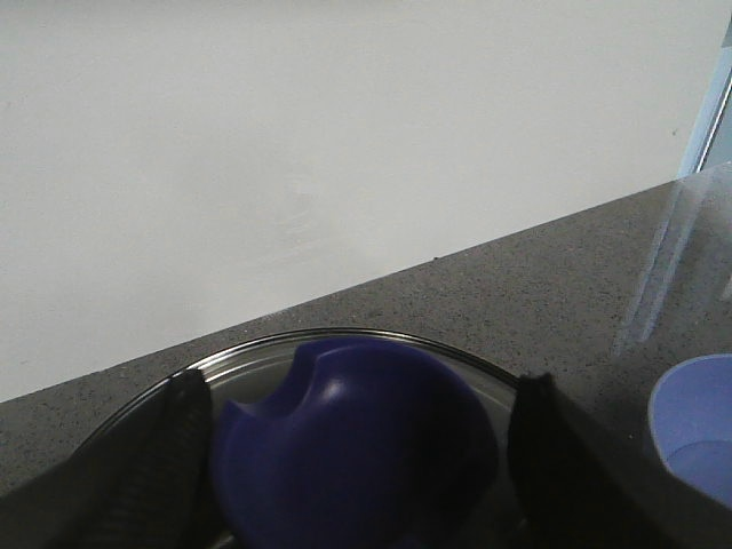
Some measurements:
From this vantage point, how far off is the surface at [55, 141]? 310 mm
What depth does the camera see the surface at [572, 472] at? 86 mm
What depth does the camera see the surface at [714, 57] at? 593 mm
i need the depth for the surface at [553, 141] 528 mm
At what distance from the camera does the surface at [344, 160] appear? 416 mm
how far away is the surface at [466, 299] from the camera in this shot 475 mm
Is the surface at [331, 295] less than 1100 mm away from where the picture was taken? yes
